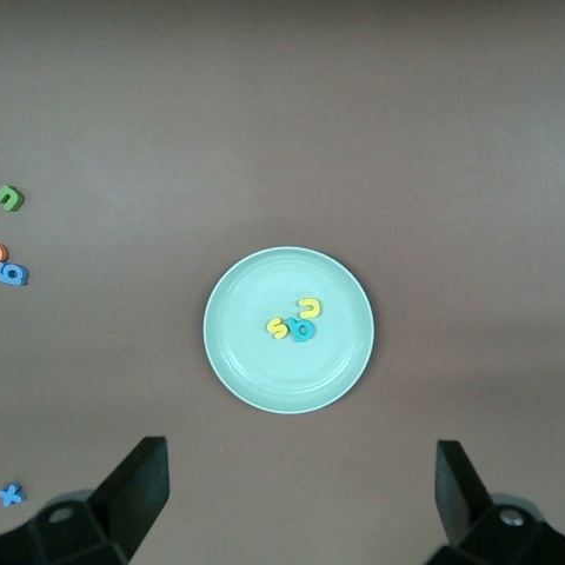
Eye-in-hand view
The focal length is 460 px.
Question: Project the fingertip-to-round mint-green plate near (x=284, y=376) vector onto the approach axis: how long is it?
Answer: The round mint-green plate is 0.387 meters ahead.

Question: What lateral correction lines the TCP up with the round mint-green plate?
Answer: Estimate: 0.049 meters to the left.

